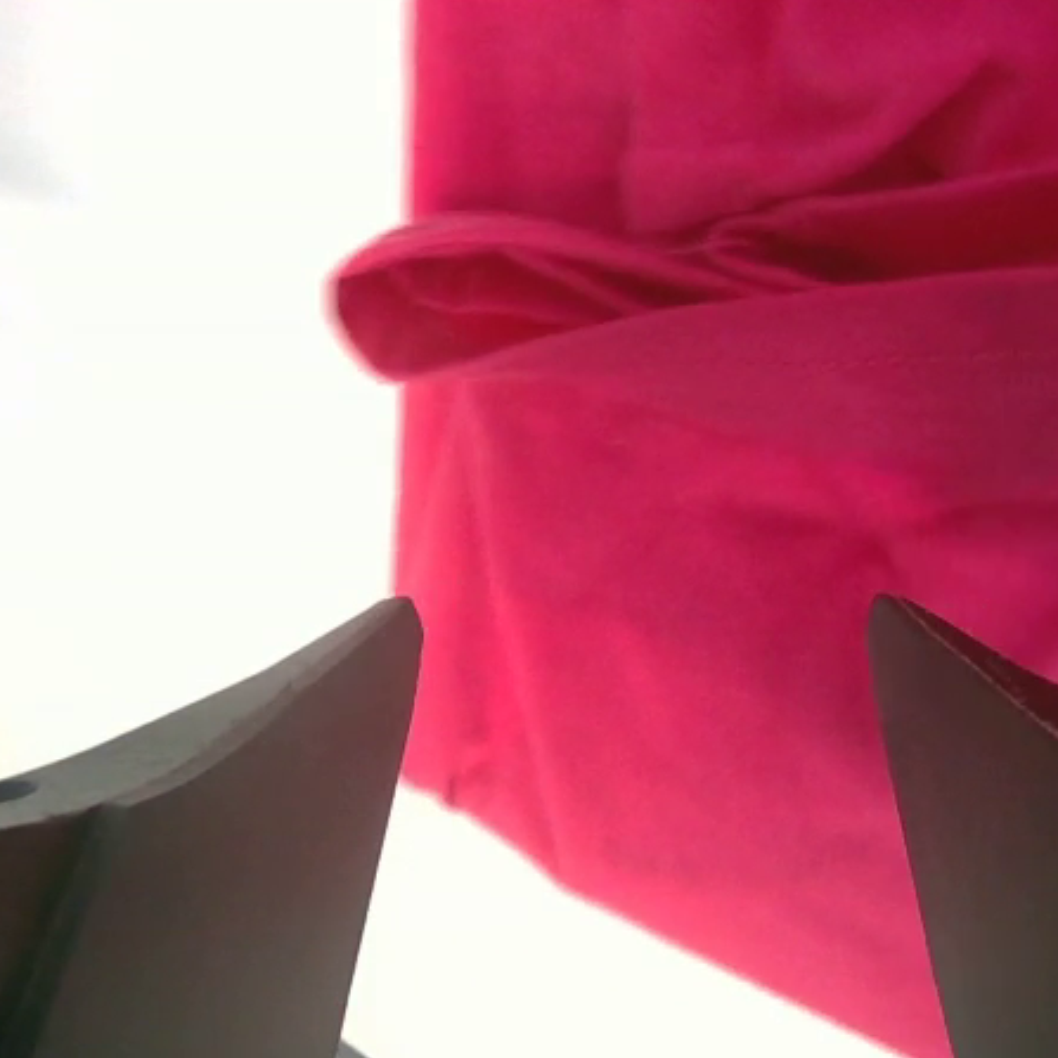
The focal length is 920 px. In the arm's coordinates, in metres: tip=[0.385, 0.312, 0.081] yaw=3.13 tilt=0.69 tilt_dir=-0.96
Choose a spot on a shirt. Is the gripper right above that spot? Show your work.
Shirt: at (831, 656)
Spot straight below the gripper: (738, 523)
Error right in the picture ≈ 0.021 m
Error up in the picture ≈ -0.026 m
Picture right, in the arm's axes = (cos(yaw), sin(yaw)) = (cos(3.13), sin(3.13)) = (-1.000, 0.012)
Picture up, in the arm's axes = (-sin(yaw), cos(yaw)) = (-0.012, -1.000)
Move = error right × picture right + error up × picture up = 0.021 × (-1.000, 0.012) + (-0.026) × (-0.012, -1.000) = (-0.021, 0.026) m
New position = tip + move = (0.385, 0.312) + (-0.021, 0.026) = (0.364, 0.338) m
Distance to move = √((-0.021)² + 0.026²) = 0.033 m
Lined up (within 0.02 m)? 0.033 ≥ 0.02, so no
